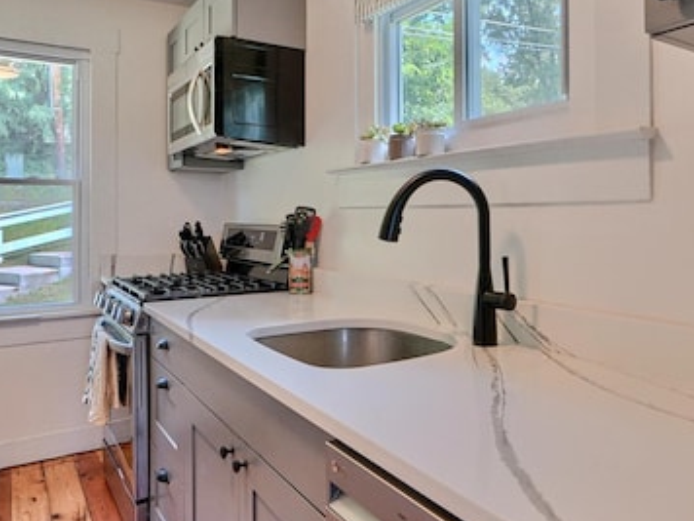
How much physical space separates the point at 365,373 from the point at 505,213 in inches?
24.1

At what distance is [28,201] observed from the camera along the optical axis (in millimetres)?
3112

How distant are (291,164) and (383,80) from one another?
77 centimetres

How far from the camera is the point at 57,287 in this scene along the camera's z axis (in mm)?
3202

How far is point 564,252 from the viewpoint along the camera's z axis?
1.35m

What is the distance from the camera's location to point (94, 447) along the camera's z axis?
3269 mm

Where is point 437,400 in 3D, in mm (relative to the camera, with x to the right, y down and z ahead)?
(158, 237, 1017)

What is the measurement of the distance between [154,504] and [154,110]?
2.07 meters

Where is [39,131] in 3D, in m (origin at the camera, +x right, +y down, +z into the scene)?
(-1.59, -0.68, 3.12)

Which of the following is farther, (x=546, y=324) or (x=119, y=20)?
(x=119, y=20)

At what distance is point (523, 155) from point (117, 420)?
1.98 metres

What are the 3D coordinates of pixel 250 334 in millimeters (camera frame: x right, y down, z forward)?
(-253, 192, 1610)

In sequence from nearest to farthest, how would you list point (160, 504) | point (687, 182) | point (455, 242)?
point (687, 182) < point (455, 242) < point (160, 504)

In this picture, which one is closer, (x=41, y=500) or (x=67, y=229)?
(x=41, y=500)

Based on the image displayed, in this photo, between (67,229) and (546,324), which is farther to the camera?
(67,229)

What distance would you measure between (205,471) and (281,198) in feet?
4.81

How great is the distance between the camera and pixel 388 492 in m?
0.82

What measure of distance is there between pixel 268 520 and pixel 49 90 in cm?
273

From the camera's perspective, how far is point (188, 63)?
2845mm

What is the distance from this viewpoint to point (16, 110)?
3.05 meters

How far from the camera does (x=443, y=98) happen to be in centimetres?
188

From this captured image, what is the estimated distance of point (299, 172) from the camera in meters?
2.64

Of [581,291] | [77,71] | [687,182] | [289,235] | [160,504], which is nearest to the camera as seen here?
[687,182]
